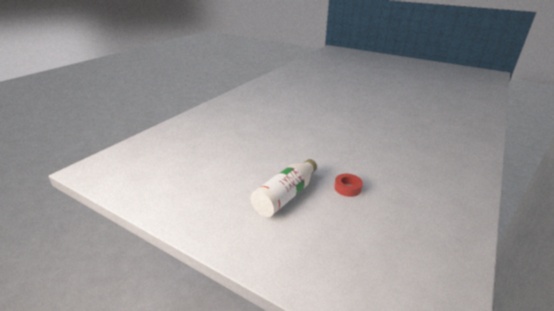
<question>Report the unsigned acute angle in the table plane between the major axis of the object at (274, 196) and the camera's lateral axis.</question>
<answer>52 deg</answer>
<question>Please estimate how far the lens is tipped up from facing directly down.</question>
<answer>59 deg</answer>
